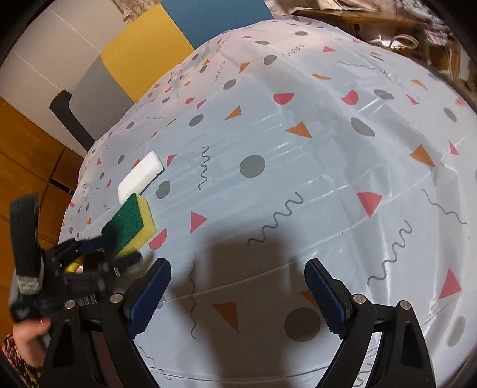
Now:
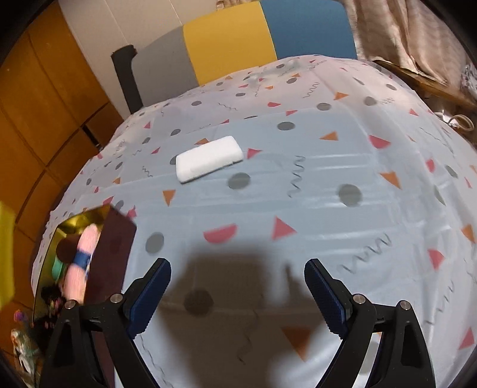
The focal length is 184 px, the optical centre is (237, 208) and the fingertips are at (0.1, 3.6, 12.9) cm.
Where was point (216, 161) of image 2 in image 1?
[143, 180]
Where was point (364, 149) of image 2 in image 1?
[269, 111]
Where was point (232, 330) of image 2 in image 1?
[181, 314]
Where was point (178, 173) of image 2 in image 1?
[120, 201]
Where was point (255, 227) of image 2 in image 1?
[178, 226]
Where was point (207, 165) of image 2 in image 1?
[137, 186]
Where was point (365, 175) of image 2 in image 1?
[270, 138]
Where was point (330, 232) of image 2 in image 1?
[237, 209]
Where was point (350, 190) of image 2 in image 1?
[254, 160]
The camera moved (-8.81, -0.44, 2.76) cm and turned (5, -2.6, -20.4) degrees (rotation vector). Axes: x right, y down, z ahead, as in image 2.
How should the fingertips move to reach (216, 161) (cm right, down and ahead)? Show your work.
Match in image 1: (143, 180)
Lens distortion: too large to triangulate
Estimated depth: about 24.8 cm
Right of the camera: about -2.9 cm
Down from the camera: about -6.5 cm
From the fingertips = (right, down, depth) - fingertips = (-2.9, -6.5, 24.8) - (0.1, 3.6, 12.9) = (-3.0, -10.1, 11.9) cm
Would the fingertips close on that exact spot? no
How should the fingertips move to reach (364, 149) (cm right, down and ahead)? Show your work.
Match in image 1: (269, 111)
Lens distortion: too large to triangulate
Estimated depth: about 20.8 cm
Right of the camera: about 18.4 cm
Down from the camera: about -8.5 cm
From the fingertips = (right, down, depth) - fingertips = (18.4, -8.5, 20.8) - (0.1, 3.6, 12.9) = (18.3, -12.1, 7.9) cm
Would the fingertips close on that exact spot? no
